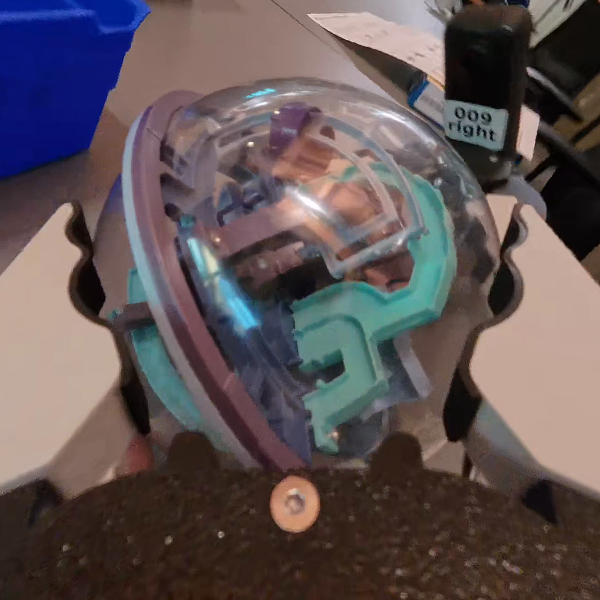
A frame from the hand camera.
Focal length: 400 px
Query: Less than 70 inches between the lens and the spot at x=393, y=1?
Result: Yes.
Query: Camera-to-spot at x=459, y=170 range in inches? Round it.
Result: It's about 5 inches away.
Query: Guess how far the spot at x=4, y=134 is from the lens. Measure in inches. Round it.
Result: Estimated at 7 inches.
